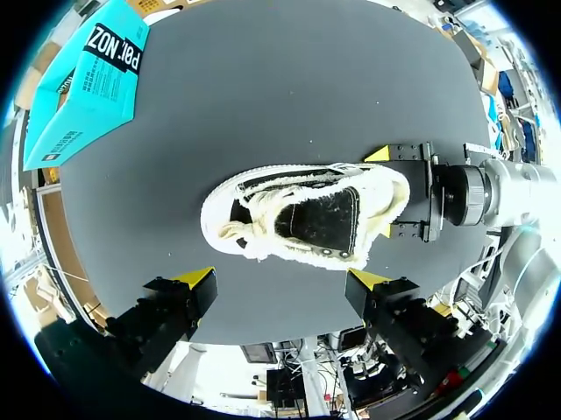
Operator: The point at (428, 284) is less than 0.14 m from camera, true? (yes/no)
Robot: no
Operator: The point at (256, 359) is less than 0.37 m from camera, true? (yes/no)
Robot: no
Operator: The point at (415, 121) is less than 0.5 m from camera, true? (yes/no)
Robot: yes
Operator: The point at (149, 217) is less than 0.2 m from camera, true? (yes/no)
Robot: no
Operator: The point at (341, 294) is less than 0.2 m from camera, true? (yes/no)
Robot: no
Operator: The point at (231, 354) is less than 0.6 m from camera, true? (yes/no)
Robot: no
